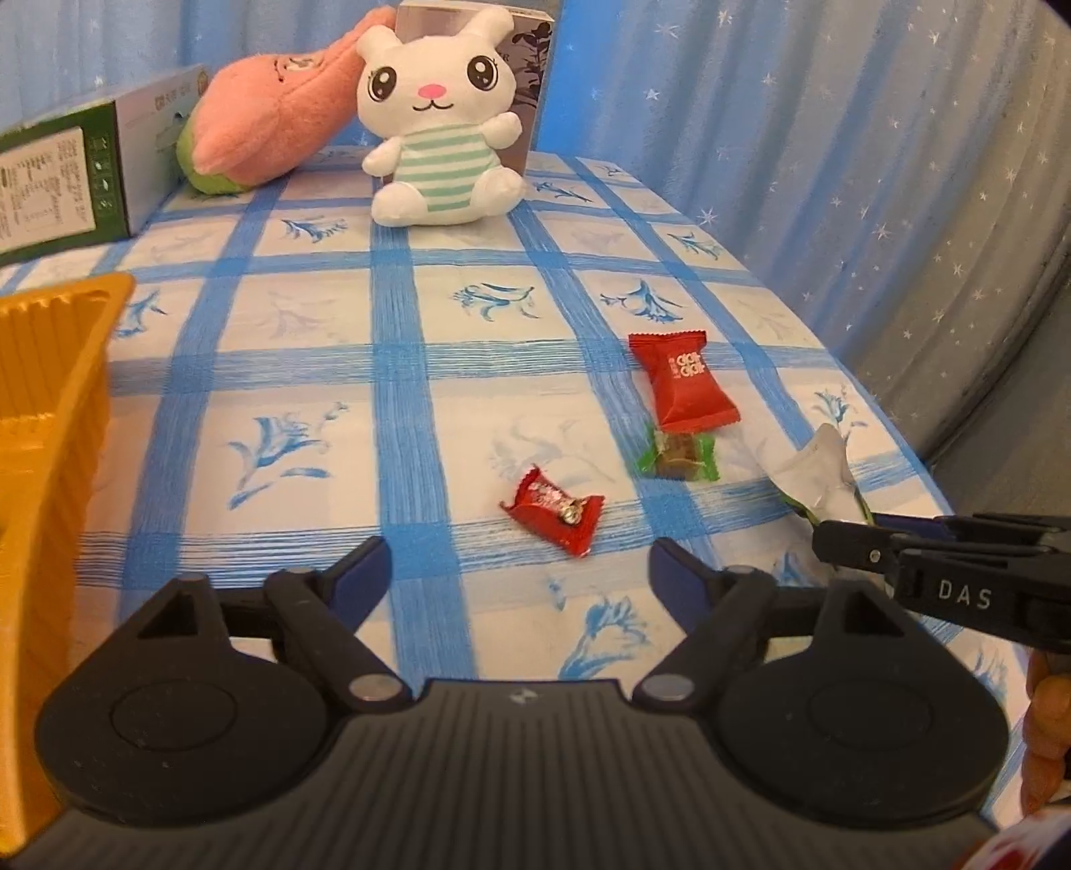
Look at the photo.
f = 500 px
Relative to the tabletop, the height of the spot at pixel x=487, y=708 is 4.5in.
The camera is 7.0in above the tabletop.
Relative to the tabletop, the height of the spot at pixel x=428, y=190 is 1.4in.
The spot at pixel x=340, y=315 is 0.0in above the tabletop.
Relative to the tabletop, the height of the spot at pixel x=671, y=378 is 0.7in.
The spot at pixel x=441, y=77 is 4.8in above the tabletop.
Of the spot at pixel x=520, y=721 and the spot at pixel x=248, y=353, the spot at pixel x=248, y=353 is lower.
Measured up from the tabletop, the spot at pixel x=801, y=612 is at 4.2in.
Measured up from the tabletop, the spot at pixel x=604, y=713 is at 4.6in.
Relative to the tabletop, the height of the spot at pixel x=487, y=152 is 2.6in.
